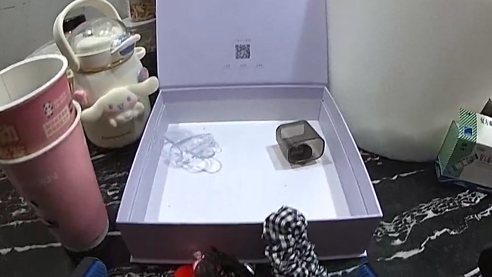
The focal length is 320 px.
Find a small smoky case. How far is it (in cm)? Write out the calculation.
Position in the image: (299, 141)
Endpoints: (294, 121), (307, 163)
Apparent size = √((307 - 294)² + (163 - 121)²) = 44 px
Physical size ≈ 5.2 cm
Distance from the camera = focal length × physical size / apparent size = 320 × 5.2 / 44 = 37.8 cm
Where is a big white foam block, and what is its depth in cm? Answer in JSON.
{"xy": [423, 52], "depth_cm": 28.6}
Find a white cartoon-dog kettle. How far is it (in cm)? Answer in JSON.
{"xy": [105, 79], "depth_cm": 33.5}
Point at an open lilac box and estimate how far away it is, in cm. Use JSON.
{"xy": [246, 235], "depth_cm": 25.5}
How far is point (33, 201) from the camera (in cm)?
22.9
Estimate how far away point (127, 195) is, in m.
0.28
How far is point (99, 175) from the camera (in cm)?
37.7
